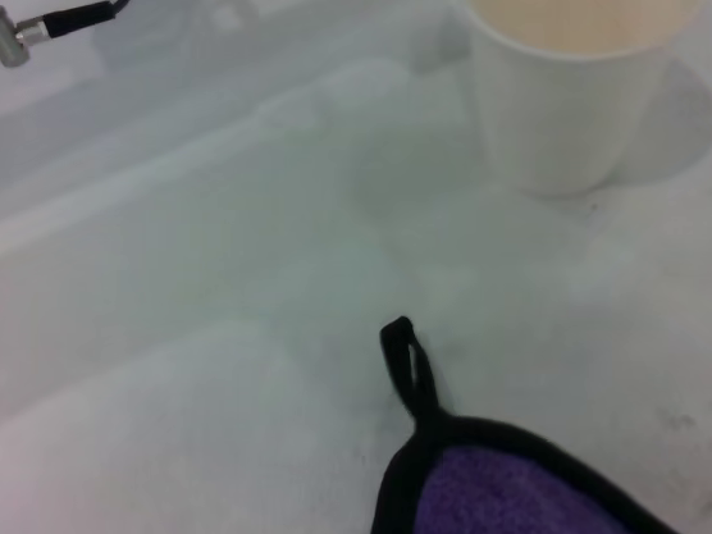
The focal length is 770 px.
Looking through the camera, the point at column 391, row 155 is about 32 centimetres away.
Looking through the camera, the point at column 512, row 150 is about 28 centimetres away.
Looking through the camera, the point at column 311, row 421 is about 26 centimetres away.
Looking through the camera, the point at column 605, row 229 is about 29 centimetres away.
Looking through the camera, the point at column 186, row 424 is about 27 centimetres away.
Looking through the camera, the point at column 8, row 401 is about 28 centimetres away.
